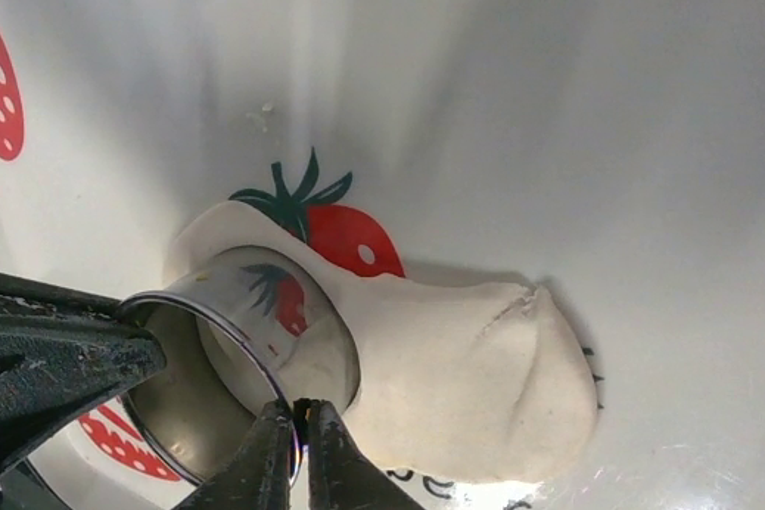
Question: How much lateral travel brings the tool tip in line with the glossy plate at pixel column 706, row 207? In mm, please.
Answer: right: 66 mm

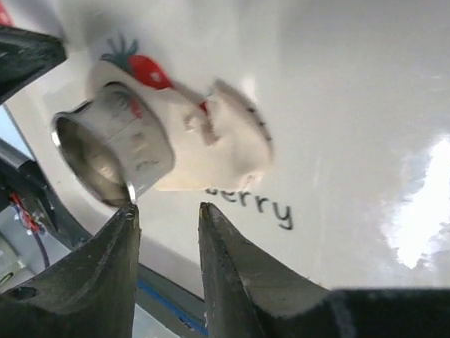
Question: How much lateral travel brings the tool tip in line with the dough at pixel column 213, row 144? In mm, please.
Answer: right: 19 mm

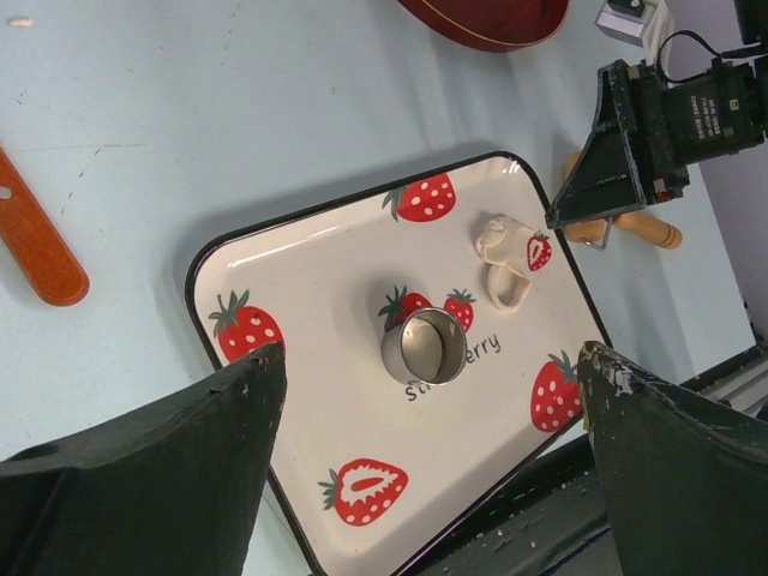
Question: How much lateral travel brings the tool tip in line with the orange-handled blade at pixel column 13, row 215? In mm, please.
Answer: left: 236 mm

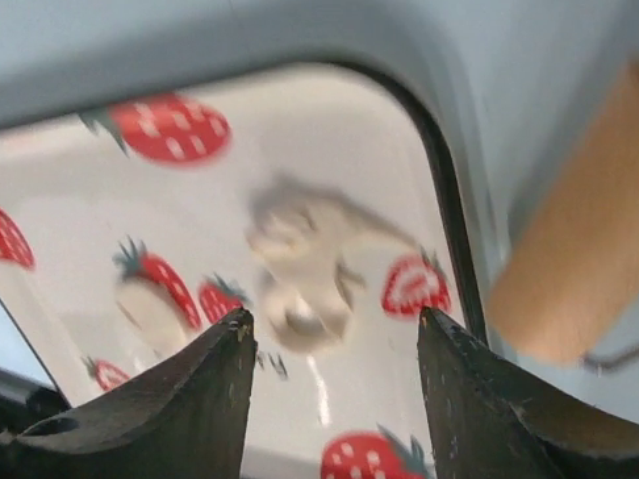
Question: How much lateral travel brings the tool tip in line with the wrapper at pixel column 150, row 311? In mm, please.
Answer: left: 111 mm

